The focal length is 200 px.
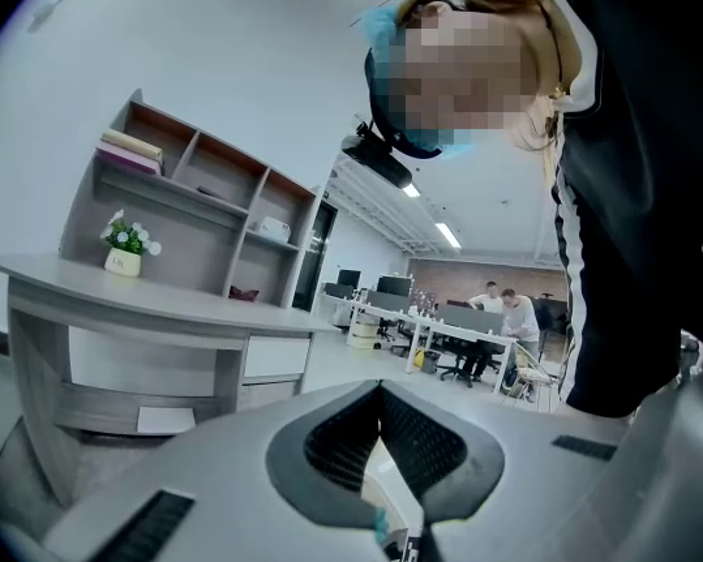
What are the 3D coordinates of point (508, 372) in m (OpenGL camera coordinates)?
(2.203, -1.313, -2.146)

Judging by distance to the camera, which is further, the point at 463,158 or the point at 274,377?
the point at 463,158

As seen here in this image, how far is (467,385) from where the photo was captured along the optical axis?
232.6 centimetres

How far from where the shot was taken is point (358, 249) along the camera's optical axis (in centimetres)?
486.0

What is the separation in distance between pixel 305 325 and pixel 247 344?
0.190m

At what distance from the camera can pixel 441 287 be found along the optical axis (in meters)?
5.044

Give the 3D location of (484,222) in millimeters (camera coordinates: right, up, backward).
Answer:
(2633, 1206, -3356)

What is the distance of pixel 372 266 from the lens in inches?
203.10

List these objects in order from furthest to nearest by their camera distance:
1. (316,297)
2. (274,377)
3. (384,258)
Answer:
(384,258)
(316,297)
(274,377)

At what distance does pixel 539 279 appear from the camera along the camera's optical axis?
345.8 centimetres

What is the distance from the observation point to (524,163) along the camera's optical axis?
172.5 centimetres

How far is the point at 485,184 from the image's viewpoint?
2.401 m

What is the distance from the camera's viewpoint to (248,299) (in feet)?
2.674

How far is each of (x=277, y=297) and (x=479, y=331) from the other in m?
2.203

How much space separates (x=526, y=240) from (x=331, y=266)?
4393 millimetres

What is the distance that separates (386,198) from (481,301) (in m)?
2.652

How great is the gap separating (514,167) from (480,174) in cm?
48.8

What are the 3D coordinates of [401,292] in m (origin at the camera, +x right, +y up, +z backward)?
(0.765, -0.181, -2.979)

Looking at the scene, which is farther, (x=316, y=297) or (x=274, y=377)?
(x=316, y=297)

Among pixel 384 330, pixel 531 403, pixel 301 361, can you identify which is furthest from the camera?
pixel 384 330

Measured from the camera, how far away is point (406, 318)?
2.665 m

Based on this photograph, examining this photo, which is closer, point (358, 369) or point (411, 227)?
point (358, 369)

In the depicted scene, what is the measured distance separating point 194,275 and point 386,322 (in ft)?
14.160
